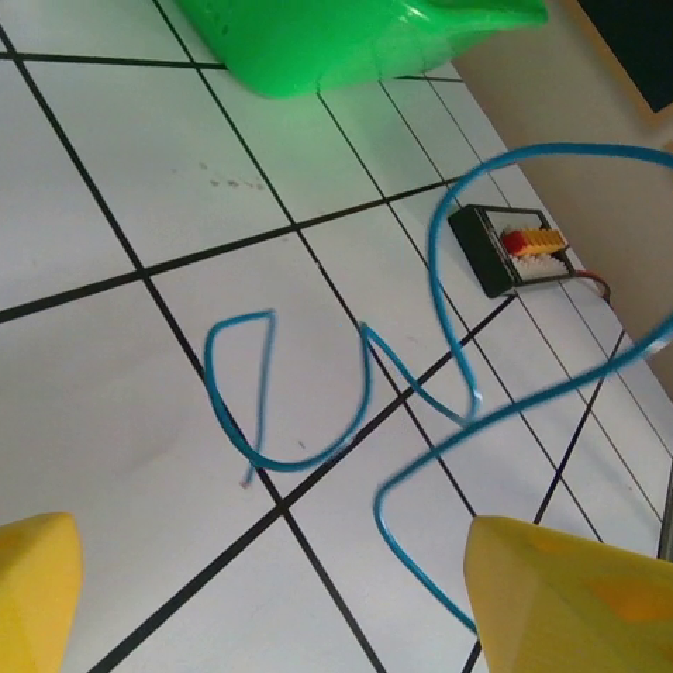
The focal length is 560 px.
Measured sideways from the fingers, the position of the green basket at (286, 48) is 9 millimeters to the right.
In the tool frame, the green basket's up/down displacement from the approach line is 80 millimeters up.
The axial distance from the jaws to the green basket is 240 millimeters.
